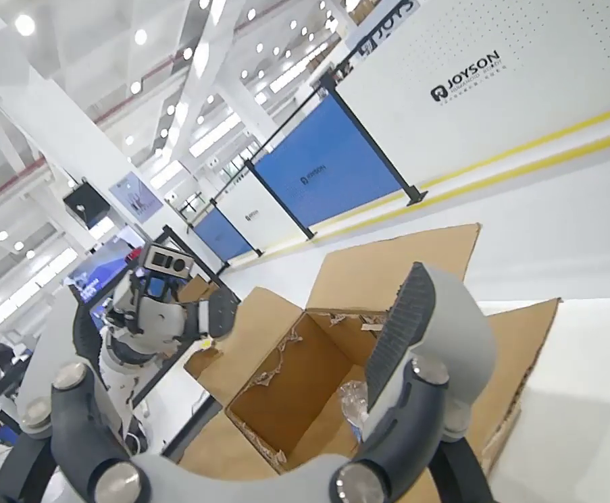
Depth to pixel 31,90, please.

About 3.21 m

Can you tell me which is farther away, pixel 536,463 or pixel 298,271?

Pixel 298,271

Checking: how far is pixel 249,237 from my camera right now?

About 4.63 m

Is it pixel 546,175 or pixel 558,287 that's closer to the camera?

Pixel 558,287

What's the z-distance of pixel 541,217 from the camera?

About 1.63 m

